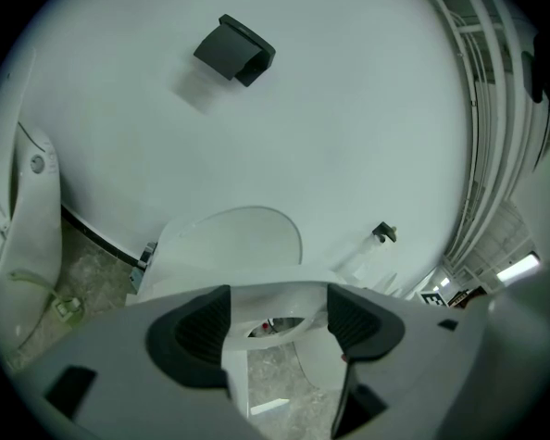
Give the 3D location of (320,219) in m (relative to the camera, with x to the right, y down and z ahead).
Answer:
(0.212, -0.004, 0.630)

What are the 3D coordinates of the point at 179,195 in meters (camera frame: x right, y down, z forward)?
(-0.347, -0.087, 0.450)

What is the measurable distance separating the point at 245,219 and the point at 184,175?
1.091 ft

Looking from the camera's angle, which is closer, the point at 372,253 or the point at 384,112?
the point at 384,112

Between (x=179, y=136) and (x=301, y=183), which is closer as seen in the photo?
(x=179, y=136)

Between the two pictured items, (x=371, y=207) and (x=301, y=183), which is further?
(x=371, y=207)

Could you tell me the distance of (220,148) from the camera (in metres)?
0.398

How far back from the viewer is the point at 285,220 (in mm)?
285

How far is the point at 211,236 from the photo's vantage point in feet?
0.811

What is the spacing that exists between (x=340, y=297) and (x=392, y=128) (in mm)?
741

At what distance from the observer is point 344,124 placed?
0.413 metres

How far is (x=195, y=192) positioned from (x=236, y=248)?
0.314 metres

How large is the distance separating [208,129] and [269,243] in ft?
1.249

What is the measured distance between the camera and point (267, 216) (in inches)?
10.56

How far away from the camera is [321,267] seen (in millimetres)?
851

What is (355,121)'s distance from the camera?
0.410 meters

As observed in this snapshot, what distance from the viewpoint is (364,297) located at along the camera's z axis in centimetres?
6.2

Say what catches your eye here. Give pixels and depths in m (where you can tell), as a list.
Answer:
- lid (234,238): 0.264 m
- white toilet seat (275,294)
